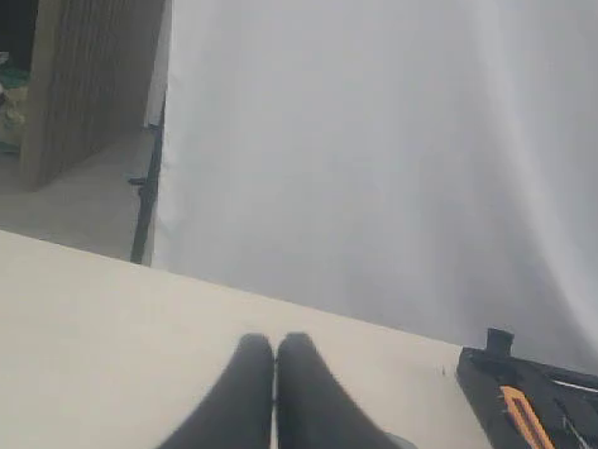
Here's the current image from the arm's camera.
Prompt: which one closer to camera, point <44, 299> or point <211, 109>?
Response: point <44, 299>

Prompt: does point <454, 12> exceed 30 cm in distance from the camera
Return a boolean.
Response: true

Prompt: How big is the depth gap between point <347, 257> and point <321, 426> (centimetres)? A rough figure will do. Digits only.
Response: 67

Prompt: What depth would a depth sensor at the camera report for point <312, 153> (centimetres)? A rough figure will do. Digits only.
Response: 71

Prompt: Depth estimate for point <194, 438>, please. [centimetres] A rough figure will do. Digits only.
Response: 8

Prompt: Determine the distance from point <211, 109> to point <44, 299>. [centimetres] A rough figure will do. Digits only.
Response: 30

